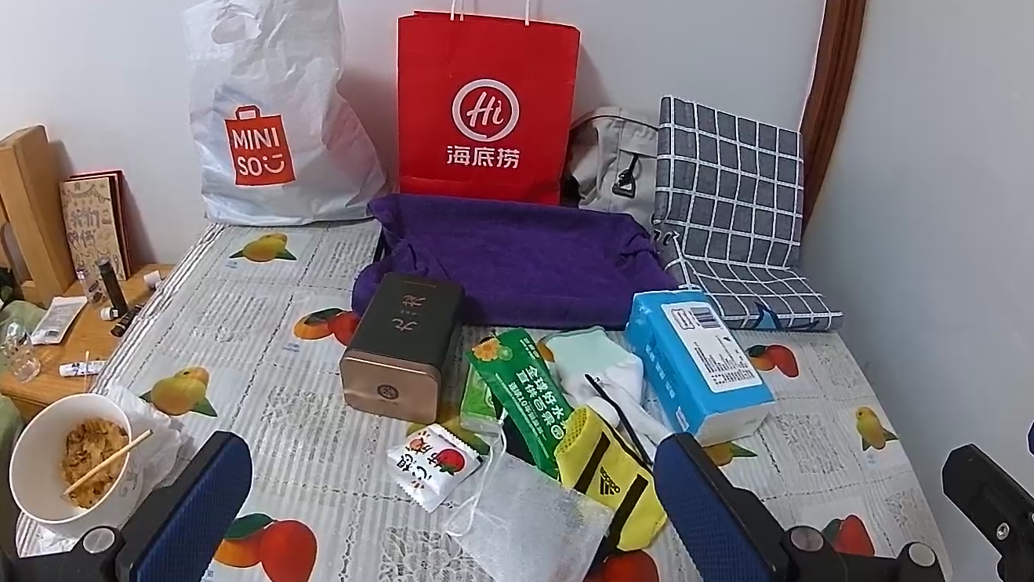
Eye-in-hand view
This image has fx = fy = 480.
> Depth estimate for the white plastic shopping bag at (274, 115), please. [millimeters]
497 mm
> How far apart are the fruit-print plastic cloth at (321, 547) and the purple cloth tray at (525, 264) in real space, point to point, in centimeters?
39.9 cm
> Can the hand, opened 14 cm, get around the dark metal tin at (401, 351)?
Yes
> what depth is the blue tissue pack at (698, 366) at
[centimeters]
38.2 cm
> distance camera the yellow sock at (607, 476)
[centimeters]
31.5 cm
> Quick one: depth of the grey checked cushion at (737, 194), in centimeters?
57.8 cm
